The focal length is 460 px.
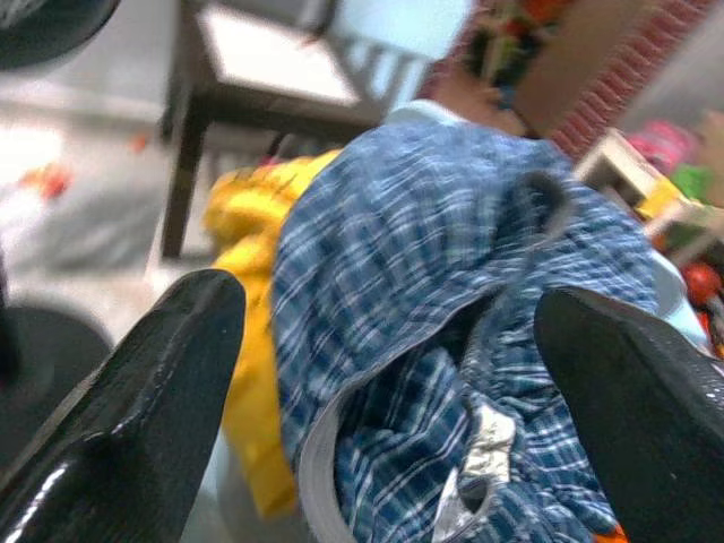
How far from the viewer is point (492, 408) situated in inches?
9.85

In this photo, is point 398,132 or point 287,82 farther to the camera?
point 287,82

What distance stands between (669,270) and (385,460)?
1.341 feet

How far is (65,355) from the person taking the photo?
2.542 feet

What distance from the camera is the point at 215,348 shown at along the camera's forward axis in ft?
0.275

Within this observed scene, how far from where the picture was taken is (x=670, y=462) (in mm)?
64

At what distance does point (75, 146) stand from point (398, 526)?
120.8 centimetres

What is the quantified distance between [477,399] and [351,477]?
0.257 ft

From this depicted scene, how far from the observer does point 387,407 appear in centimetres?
25.5

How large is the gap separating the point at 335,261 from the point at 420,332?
6.5 centimetres

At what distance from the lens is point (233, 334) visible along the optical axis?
96mm

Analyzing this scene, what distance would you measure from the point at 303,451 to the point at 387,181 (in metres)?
0.178

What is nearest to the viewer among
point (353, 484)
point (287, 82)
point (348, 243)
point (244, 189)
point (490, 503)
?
point (490, 503)

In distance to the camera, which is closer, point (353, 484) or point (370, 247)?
point (353, 484)

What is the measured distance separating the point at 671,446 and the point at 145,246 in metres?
1.081

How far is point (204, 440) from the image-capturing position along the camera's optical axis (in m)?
0.081

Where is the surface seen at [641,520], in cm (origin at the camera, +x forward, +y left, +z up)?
(6.9, -4.2, -3.8)

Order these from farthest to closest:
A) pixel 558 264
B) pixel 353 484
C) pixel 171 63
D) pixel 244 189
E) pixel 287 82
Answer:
pixel 171 63 > pixel 287 82 > pixel 558 264 > pixel 244 189 > pixel 353 484

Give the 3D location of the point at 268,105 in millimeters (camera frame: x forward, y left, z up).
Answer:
(793, 166, 283)

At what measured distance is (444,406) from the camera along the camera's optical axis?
9.59 inches

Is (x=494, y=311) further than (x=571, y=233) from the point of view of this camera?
No

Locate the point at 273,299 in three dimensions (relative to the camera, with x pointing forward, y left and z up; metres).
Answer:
(0.260, 0.052, -0.016)

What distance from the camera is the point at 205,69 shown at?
2.544ft
